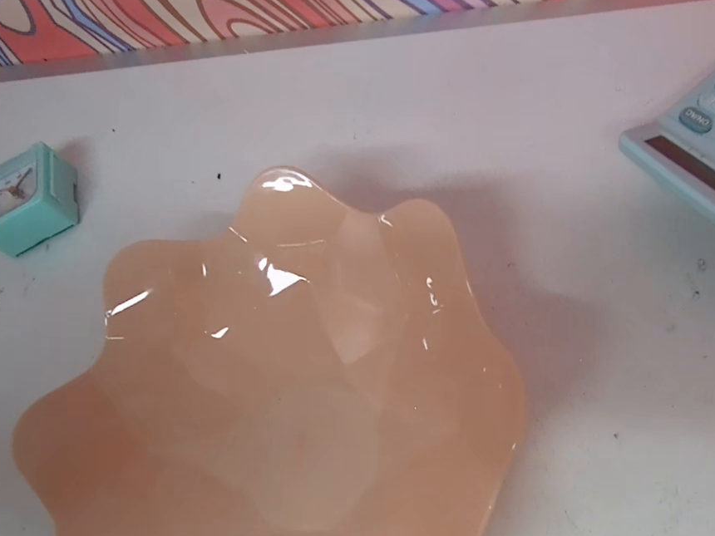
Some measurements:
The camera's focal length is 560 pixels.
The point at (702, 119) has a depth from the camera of 0.276 metres.
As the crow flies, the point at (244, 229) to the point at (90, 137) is 0.251 metres.
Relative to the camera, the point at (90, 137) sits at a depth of 0.521 metres.
